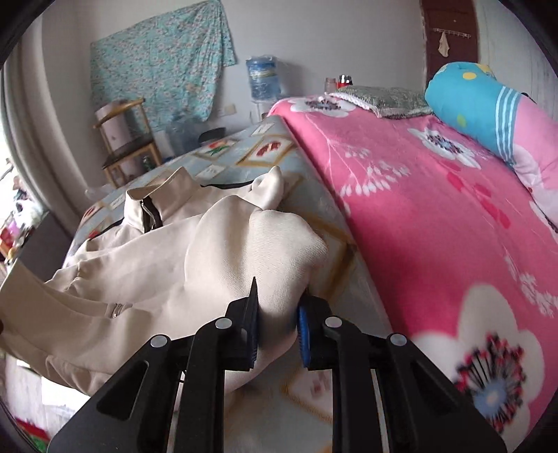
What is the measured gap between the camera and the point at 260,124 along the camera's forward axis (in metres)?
0.59

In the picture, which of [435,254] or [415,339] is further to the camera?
[435,254]

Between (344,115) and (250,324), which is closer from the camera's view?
(250,324)

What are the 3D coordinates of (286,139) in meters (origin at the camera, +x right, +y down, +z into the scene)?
(0.023, -0.213, 0.469)

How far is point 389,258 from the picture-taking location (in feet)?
0.76

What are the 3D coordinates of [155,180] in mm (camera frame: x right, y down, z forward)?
(-327, -134, 501)

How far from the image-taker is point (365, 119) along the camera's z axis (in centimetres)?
52.8

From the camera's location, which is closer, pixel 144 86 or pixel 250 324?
pixel 250 324

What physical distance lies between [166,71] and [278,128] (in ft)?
5.19

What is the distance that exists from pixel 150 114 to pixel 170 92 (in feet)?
0.88

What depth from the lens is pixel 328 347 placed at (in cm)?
7.0

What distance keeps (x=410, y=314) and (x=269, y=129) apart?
53.5 centimetres

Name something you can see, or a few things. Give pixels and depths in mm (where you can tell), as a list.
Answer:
- pink flowered blanket (436, 216): 238 mm
- blue pillow (467, 101)

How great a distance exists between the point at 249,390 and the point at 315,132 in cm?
50.5

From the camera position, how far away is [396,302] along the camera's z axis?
20.6 cm

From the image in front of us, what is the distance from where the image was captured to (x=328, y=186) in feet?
1.19

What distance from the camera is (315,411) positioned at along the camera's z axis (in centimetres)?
13.3

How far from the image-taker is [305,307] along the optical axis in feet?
0.30
